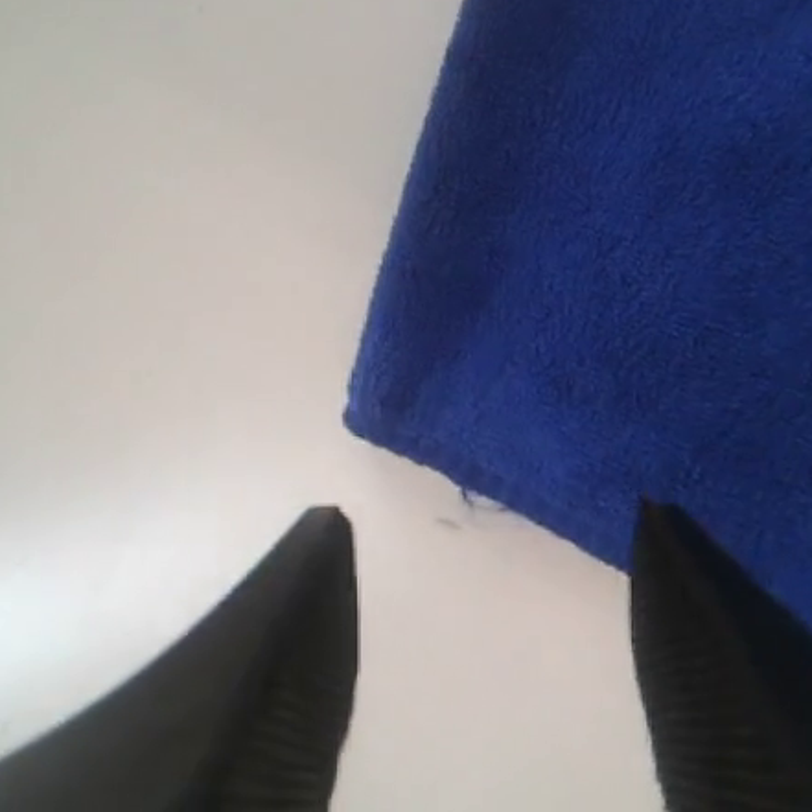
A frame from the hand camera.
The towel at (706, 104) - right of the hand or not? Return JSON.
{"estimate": true}
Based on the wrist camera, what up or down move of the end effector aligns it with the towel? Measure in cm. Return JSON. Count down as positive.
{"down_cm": -5.4}
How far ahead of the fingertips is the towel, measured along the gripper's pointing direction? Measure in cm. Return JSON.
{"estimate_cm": 5.5}
